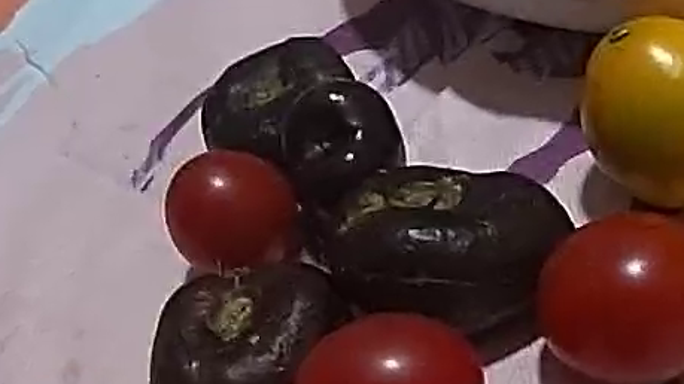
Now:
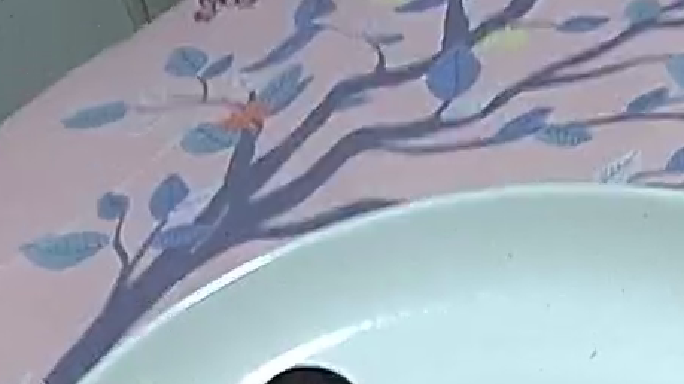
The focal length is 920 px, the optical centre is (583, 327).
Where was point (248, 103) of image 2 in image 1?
out of view
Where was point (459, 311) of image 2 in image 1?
out of view
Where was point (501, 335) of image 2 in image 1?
out of view
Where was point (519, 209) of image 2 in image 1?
out of view
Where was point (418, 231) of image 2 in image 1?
out of view
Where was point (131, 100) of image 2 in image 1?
out of view
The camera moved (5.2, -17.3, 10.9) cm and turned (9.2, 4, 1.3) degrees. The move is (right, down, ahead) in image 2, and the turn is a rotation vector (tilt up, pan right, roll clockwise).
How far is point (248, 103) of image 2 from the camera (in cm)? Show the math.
Same point in image 1: out of view, so can't triangulate
Estimated depth ≈ 42.9 cm
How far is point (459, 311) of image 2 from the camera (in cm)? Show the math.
Same point in image 1: out of view, so can't triangulate
Estimated depth ≈ 26.3 cm
